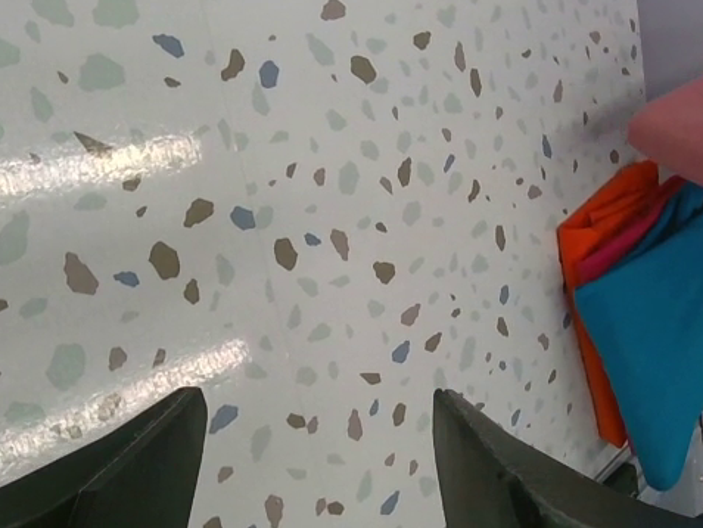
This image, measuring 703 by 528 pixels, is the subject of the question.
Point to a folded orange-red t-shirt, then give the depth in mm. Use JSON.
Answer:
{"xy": [585, 238], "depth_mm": 501}

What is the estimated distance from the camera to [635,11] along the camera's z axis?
1.997 feet

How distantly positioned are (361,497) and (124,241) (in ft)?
0.715

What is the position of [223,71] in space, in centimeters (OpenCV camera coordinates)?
(-6.7, -9.9, 30.4)

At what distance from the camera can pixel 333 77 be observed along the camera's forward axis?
35.2 cm

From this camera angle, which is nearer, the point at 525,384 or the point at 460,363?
the point at 460,363

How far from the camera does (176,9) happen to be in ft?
0.946

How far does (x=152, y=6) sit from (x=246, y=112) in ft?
0.216

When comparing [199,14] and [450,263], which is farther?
[450,263]

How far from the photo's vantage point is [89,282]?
0.849 feet

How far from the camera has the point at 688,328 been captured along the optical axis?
1.663 feet

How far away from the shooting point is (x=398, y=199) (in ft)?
1.265

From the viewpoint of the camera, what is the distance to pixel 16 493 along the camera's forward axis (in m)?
0.079

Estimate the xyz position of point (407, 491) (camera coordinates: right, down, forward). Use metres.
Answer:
(0.039, 0.158, 0.389)

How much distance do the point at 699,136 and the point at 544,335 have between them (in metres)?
0.192

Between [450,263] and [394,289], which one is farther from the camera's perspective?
[450,263]

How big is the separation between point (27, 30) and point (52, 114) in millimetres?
35

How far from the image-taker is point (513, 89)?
0.470 m
